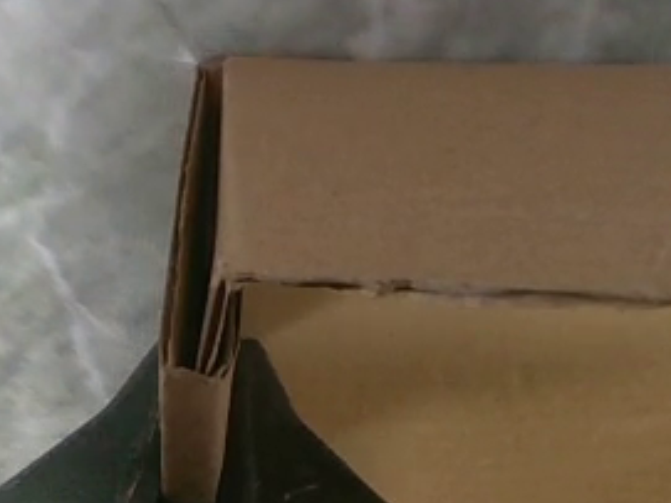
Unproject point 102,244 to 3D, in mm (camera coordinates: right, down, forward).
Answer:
(-35, -1, 143)

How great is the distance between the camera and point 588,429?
17.8 centimetres

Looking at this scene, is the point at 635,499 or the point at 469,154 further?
the point at 635,499

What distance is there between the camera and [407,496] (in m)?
0.18

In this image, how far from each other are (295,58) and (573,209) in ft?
0.14

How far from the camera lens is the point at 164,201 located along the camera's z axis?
0.14 metres

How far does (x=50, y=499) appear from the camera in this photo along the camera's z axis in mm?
81

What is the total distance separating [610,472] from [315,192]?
108 millimetres

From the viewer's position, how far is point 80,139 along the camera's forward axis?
0.13m

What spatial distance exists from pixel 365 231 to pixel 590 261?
23mm

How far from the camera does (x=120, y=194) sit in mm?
138

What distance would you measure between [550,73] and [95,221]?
67 mm

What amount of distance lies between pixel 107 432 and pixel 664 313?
0.10 m

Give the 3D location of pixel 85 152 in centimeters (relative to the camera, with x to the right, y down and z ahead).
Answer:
(-3.5, -1.4, 13.2)

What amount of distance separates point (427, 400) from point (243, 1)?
3.11 inches

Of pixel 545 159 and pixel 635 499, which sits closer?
pixel 545 159

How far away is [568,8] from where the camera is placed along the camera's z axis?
13.3 centimetres

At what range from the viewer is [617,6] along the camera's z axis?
0.14m

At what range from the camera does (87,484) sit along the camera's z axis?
0.279ft

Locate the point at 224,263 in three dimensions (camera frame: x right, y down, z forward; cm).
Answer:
(-1.1, 0.1, 9.5)
